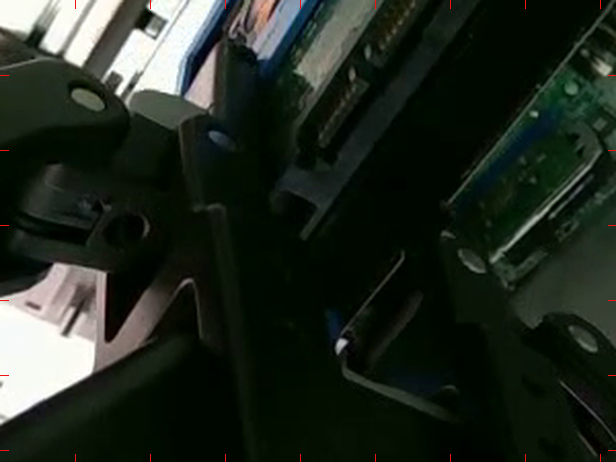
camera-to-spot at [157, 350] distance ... 8.4 cm
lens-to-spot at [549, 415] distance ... 9.6 cm
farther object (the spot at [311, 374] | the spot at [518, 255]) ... the spot at [518, 255]
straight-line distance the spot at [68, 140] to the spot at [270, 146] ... 3.7 cm
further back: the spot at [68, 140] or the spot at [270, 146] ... the spot at [270, 146]
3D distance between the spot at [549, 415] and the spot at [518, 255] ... 52.5 cm
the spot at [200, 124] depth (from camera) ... 12.2 cm
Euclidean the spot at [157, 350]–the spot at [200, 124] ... 4.8 cm
